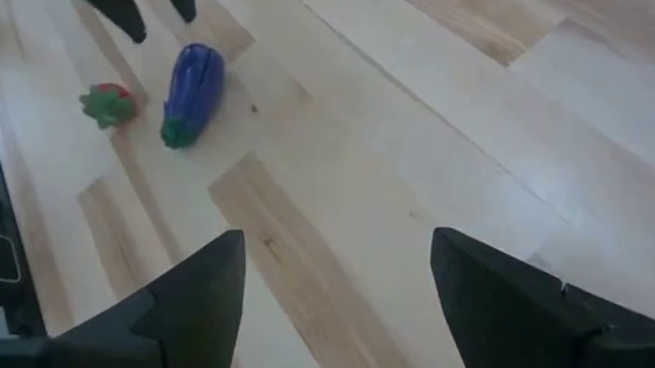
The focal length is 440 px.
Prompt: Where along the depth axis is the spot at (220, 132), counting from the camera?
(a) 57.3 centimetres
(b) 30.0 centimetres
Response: b

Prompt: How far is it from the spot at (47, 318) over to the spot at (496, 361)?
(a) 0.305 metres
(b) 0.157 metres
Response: a

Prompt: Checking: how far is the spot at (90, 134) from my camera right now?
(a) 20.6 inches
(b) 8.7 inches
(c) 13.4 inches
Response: c

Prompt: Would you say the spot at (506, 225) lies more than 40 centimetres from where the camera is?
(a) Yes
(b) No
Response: b

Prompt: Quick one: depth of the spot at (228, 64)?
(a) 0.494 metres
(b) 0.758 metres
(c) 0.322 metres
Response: c

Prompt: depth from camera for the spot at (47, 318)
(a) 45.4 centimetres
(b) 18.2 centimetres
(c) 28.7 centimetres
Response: c

